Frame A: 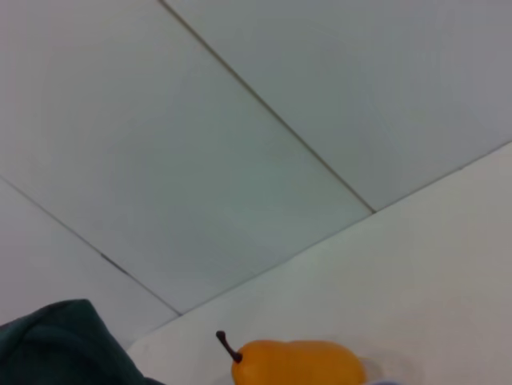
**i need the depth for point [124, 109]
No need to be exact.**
Close to 17 inches.

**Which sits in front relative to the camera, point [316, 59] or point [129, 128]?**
Going with point [316, 59].

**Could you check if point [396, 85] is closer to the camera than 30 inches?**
yes

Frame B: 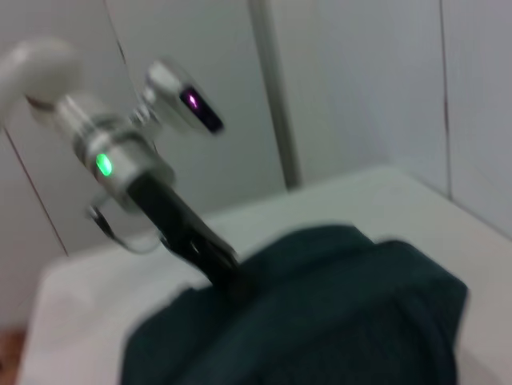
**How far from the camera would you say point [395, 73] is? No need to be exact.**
28 inches from the camera.

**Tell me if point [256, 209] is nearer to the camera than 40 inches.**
yes

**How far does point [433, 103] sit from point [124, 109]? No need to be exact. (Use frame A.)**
My estimate is 10 inches.

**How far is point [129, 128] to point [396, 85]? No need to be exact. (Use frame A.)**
Around 9 inches, point to point.

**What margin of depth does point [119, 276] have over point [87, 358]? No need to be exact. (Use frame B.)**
Around 5 inches, I think.

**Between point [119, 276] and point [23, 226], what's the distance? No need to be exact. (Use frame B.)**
roughly 41 inches

